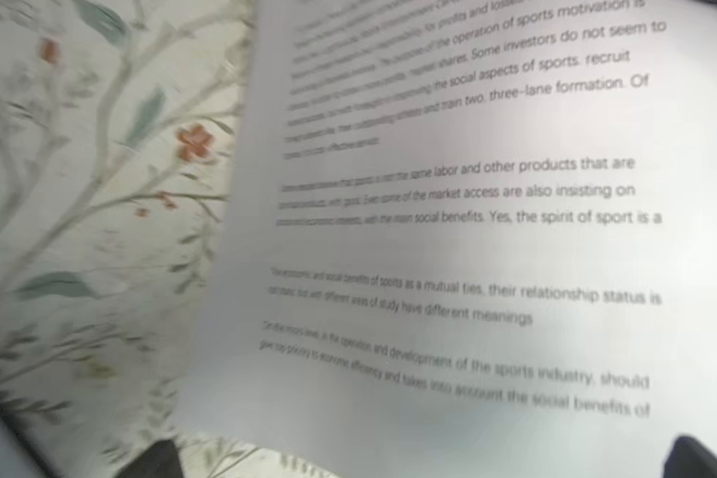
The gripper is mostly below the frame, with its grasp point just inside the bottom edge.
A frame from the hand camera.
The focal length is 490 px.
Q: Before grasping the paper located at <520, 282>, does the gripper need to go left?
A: no
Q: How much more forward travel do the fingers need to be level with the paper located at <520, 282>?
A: Roughly 0.047 m ahead of the tips.
